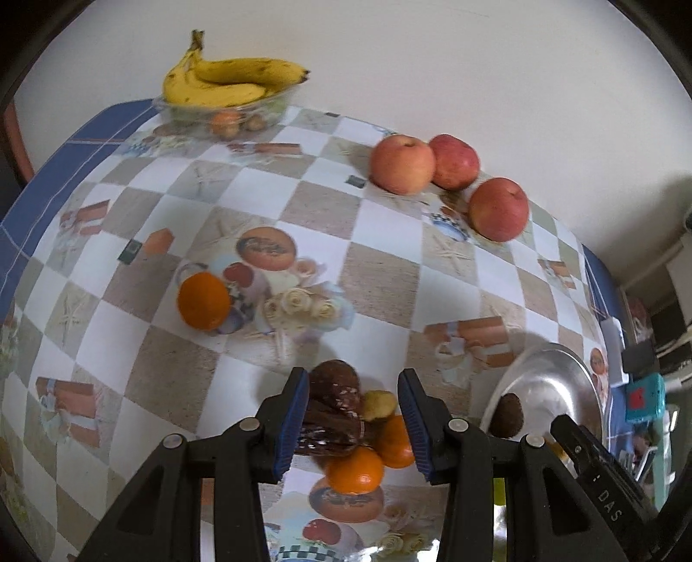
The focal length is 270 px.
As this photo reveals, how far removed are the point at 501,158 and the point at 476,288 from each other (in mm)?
267

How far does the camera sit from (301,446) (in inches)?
5.19

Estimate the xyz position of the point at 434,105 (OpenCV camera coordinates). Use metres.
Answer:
(0.122, -0.288, 0.293)

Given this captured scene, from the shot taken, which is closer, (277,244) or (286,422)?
(286,422)

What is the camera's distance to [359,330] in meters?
0.201

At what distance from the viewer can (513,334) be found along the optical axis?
229mm

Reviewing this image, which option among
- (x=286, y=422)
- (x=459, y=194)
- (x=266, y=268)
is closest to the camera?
(x=286, y=422)

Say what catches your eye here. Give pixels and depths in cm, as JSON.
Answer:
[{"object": "small yellow fruit", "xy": [379, 404], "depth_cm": 16.2}, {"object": "lone orange", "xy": [203, 301], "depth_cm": 15.0}]

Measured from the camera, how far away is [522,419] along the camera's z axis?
0.174 metres

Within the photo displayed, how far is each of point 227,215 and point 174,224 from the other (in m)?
0.053

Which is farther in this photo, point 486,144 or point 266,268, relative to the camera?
point 486,144

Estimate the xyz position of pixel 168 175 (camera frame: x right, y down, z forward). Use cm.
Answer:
(-20.1, -14.3, 21.9)

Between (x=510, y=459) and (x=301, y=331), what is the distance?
15.8 cm

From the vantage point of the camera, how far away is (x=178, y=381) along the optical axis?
6.01 inches

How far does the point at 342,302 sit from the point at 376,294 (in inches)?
1.15

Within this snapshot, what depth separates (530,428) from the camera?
0.197 meters

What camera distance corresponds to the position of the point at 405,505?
0.497 ft

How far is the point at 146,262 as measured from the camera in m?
0.179
